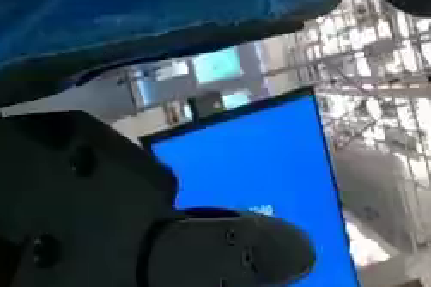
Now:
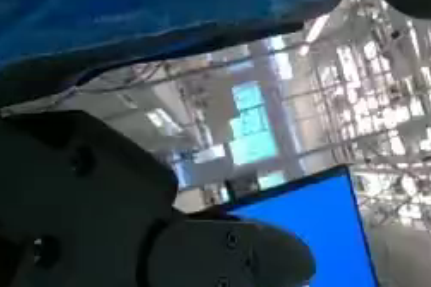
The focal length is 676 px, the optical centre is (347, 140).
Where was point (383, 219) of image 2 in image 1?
[348, 140]
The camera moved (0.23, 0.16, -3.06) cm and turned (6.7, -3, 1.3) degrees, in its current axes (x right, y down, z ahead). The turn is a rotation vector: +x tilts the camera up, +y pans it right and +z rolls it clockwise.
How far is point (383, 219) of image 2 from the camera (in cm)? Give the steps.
In image 1: (348, 140)
Lens distortion: small
Corrected for the turn = (348, 140) rotated by (-6.7, 3, -1.3) degrees = (384, 219)
Disparity in x = 384 - 383 = 1 px, too small to triangulate
Estimated depth: about 572.6 cm
